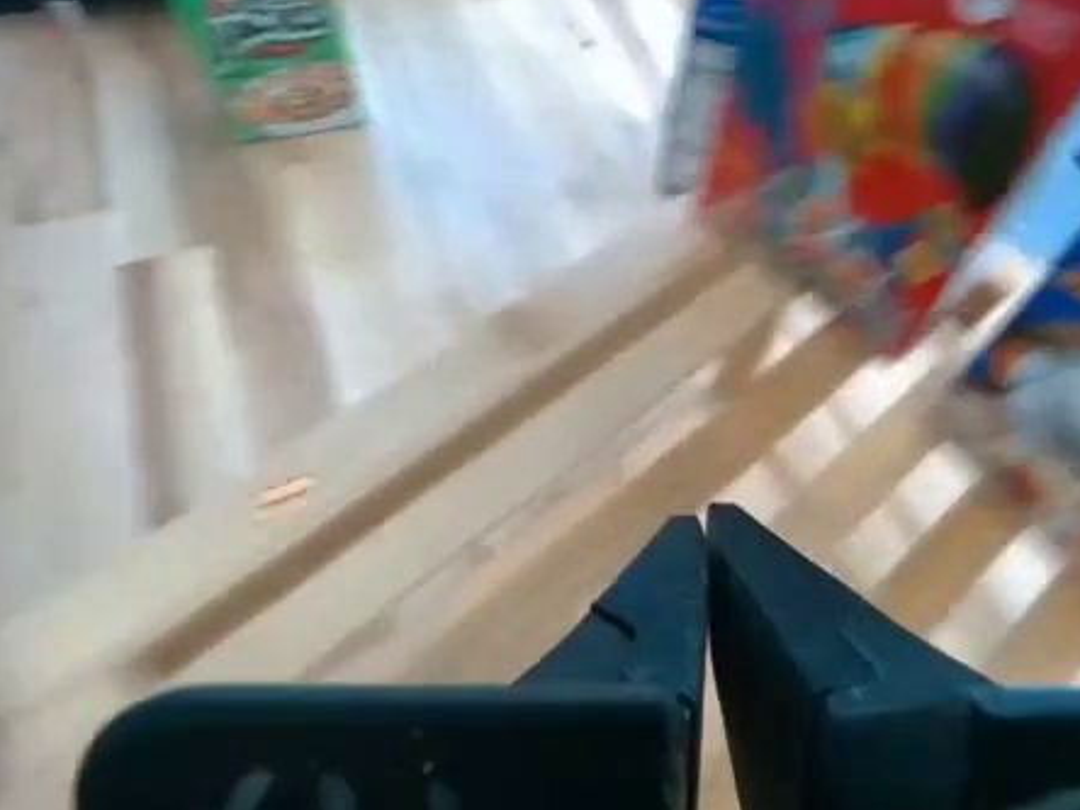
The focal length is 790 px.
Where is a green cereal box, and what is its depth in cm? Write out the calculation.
Pixel: (254, 6)
Opposite edges: (201, 53), (338, 28)
Apparent size = √((338 - 201)² + (53 - 28)²) = 139 px
Actual size ≈ 6.9 cm
Distance = focal length · actual size / apparent size = 790 · 6.9 / 139 = 39.2 cm
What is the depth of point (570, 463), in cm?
18.6
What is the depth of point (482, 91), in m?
0.489
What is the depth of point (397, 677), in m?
0.159
